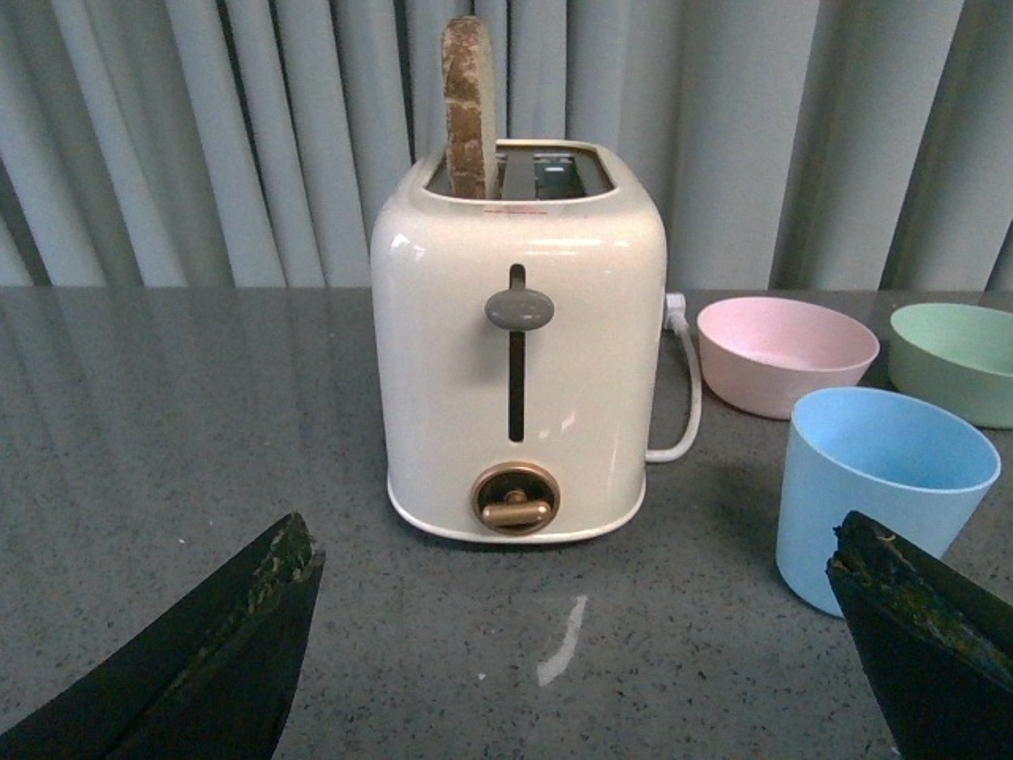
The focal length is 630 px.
Operator: For a 8 inches opening, is the toaster at (518,301) narrow enough?
Robot: yep
